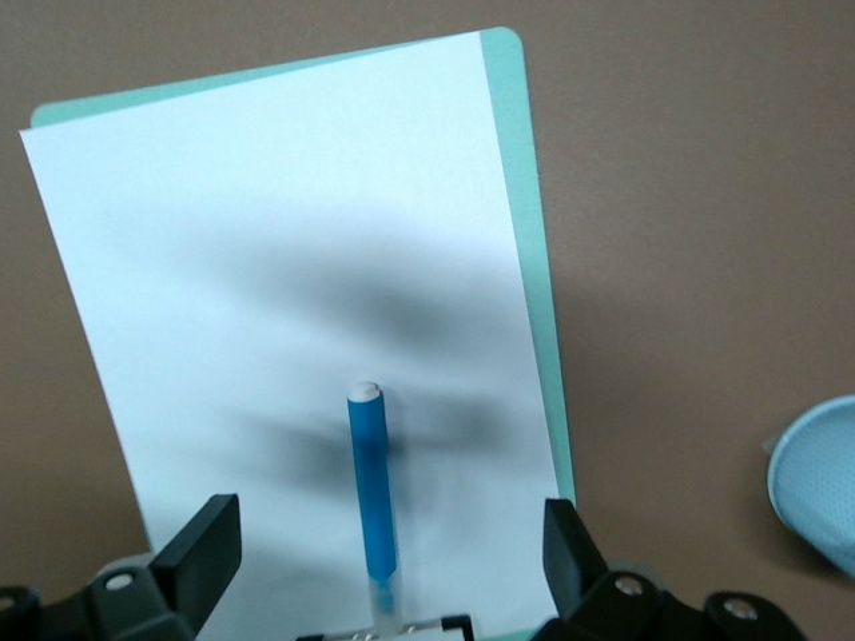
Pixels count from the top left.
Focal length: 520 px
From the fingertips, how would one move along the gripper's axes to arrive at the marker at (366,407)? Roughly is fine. left: 18 millimetres, up: 11 millimetres, forward: 81 millimetres
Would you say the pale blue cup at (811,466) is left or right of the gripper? right
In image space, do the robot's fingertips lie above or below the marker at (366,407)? below
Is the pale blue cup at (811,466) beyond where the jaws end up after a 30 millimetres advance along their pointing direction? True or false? true
